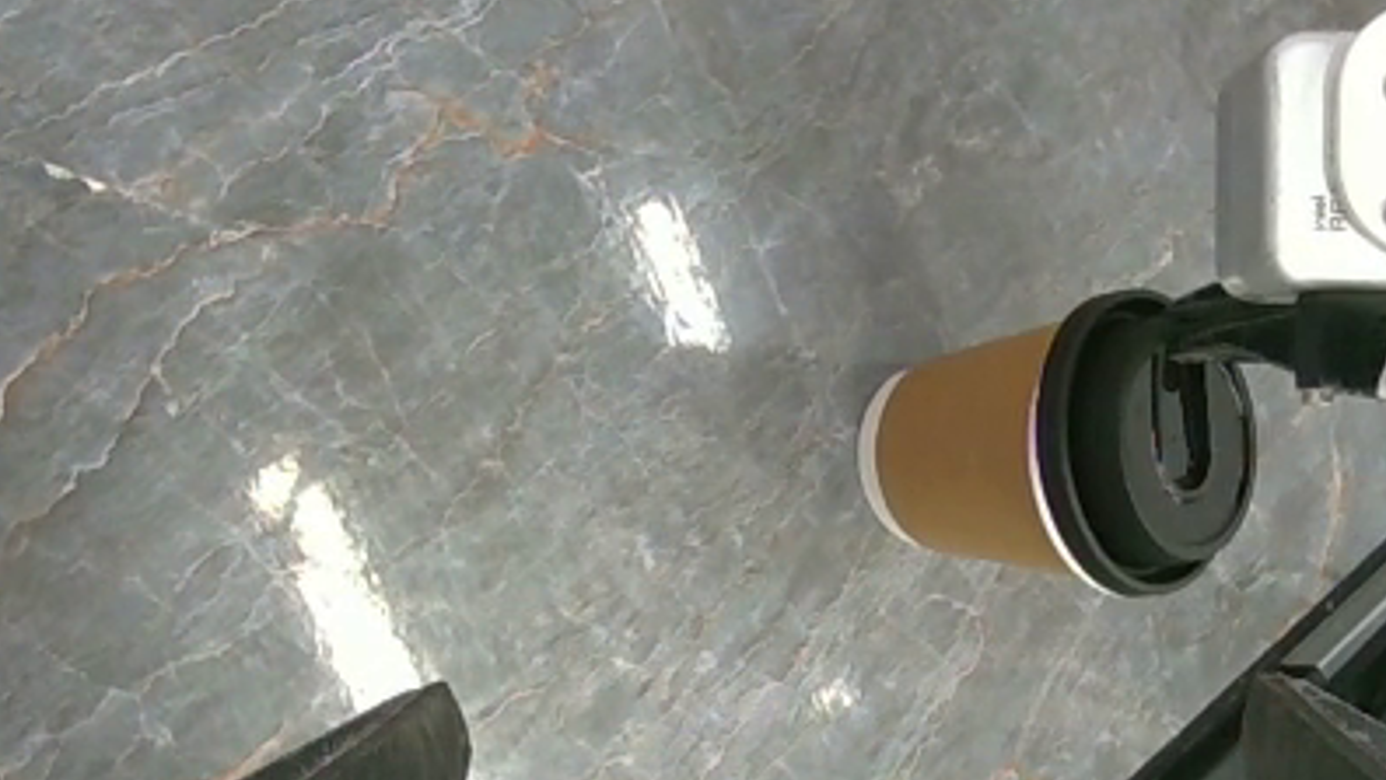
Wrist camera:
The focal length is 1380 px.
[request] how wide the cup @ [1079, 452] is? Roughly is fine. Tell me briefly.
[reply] 0.08 m or so.
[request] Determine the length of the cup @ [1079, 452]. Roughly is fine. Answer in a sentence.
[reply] It comes to about 0.12 m.
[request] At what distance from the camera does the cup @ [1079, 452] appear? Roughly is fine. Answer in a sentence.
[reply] That's 0.37 m.
